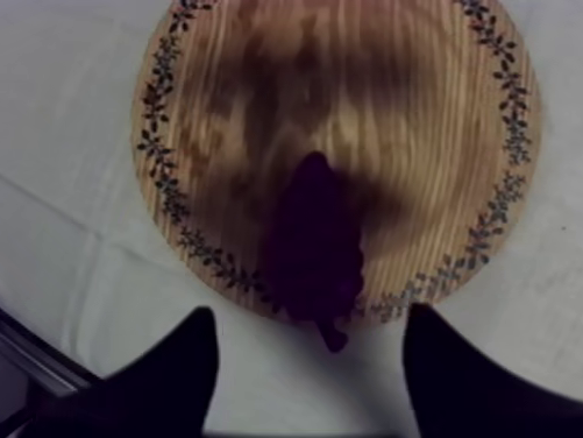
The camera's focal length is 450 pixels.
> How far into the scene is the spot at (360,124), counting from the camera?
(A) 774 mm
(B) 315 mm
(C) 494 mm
(B)
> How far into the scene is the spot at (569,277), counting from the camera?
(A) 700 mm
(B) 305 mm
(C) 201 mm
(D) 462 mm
(B)
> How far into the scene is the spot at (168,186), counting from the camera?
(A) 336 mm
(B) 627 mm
(A)
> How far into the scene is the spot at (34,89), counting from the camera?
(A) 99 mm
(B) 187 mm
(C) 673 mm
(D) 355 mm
(D)
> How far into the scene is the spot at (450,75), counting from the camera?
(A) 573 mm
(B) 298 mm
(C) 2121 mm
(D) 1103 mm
(B)
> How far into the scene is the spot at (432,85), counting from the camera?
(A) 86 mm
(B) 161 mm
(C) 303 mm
(C)
